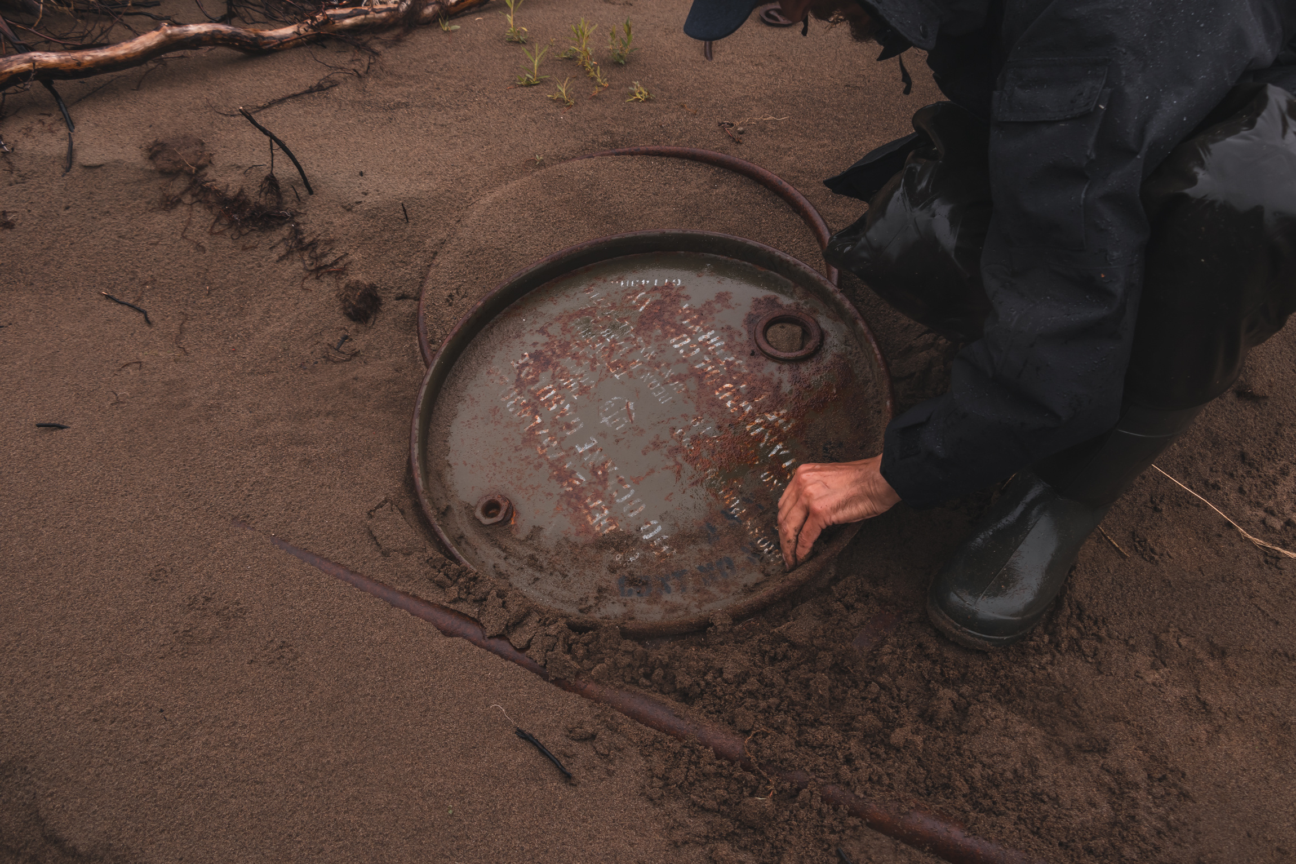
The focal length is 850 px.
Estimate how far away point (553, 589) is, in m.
0.995
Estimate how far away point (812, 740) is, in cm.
85.8
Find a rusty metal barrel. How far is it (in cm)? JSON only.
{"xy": [643, 425], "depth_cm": 107.3}
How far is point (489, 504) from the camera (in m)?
1.049
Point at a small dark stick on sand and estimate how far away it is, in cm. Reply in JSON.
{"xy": [280, 146], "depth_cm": 138.1}
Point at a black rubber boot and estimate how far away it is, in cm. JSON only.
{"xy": [1043, 530], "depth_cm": 92.7}
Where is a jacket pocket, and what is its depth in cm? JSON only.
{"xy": [1046, 149], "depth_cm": 72.2}
